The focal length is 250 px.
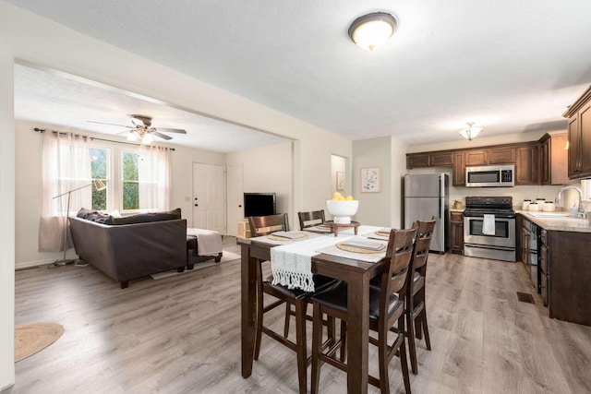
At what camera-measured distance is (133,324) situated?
228 cm

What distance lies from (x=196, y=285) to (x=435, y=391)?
2.73 metres

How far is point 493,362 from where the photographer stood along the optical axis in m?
1.77

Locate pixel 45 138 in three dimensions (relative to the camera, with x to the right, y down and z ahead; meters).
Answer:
(-4.12, -0.96, 4.13)

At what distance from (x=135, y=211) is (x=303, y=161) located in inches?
149

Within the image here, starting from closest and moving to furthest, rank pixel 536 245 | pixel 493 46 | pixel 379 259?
pixel 379 259
pixel 493 46
pixel 536 245

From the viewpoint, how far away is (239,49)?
6.50ft

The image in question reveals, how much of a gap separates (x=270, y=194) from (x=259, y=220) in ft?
12.9

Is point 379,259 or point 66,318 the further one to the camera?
point 66,318

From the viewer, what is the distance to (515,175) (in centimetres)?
452

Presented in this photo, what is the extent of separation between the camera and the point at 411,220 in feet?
17.0

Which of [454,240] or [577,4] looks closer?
[577,4]

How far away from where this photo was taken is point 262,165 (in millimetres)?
6383

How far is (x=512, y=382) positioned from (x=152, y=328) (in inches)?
107

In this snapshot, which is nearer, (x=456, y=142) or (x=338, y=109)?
(x=338, y=109)

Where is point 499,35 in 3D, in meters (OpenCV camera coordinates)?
(1.45, -1.15, 1.79)

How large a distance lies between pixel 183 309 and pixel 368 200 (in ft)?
12.5

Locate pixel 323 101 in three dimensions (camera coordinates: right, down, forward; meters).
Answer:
(0.35, -1.18, 3.08)

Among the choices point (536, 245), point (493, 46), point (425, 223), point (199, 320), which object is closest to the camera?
point (425, 223)

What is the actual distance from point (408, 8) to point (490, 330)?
2607 millimetres

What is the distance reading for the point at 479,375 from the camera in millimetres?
1645

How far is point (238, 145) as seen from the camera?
237 inches

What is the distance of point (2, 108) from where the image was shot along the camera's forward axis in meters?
1.47
